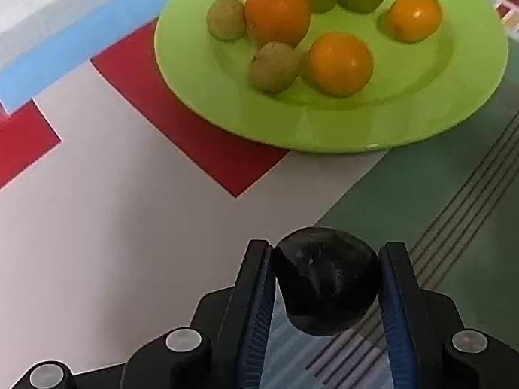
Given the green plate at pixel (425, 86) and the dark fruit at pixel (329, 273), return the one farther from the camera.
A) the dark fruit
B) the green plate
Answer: B)
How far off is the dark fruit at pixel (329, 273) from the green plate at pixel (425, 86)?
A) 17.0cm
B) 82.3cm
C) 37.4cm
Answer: A)
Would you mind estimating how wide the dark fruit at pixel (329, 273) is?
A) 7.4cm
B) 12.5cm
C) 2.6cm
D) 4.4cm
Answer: C)
